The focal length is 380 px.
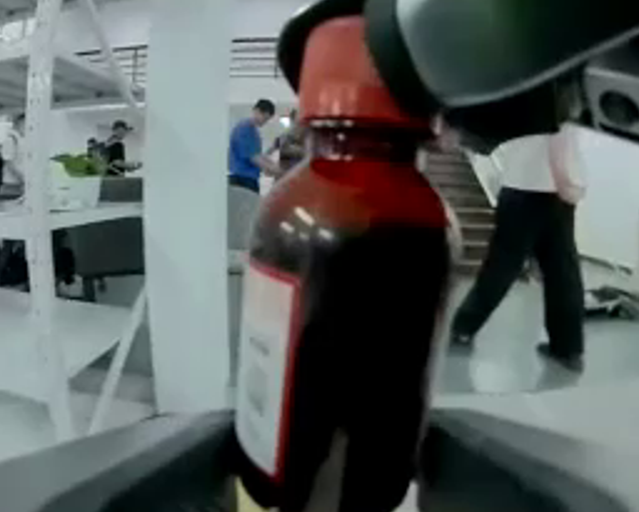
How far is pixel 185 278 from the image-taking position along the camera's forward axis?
4.051 ft

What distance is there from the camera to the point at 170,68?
1099 millimetres

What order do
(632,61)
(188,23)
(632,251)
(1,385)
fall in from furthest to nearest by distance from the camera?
(632,251), (188,23), (1,385), (632,61)

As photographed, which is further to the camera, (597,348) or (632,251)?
(632,251)

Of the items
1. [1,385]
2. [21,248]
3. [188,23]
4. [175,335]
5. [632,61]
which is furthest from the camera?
[21,248]

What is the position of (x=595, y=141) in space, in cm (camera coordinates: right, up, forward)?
(331.9, 133.4, 378.0)

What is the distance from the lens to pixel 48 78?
2.277 ft

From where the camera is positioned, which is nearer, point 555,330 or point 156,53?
point 156,53

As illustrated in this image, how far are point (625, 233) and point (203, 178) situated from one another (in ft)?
14.223

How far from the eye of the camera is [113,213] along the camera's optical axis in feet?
3.552

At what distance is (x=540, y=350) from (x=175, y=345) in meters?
1.841

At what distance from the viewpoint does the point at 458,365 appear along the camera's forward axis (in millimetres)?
1751

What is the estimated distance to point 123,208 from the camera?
115.1 cm

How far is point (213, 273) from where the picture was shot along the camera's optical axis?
1.340m

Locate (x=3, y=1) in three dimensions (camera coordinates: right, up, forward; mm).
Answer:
(-1317, 1026, 1080)

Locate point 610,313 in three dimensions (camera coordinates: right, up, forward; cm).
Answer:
(204.0, -43.6, 225.7)

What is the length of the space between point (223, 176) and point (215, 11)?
590 mm

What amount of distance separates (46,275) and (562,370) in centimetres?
212.6

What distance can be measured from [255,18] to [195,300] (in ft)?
24.087

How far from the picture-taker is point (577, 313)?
5.759 ft

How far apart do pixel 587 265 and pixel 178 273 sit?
172.31 inches

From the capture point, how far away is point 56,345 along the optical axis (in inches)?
32.28

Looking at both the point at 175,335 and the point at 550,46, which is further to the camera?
the point at 175,335
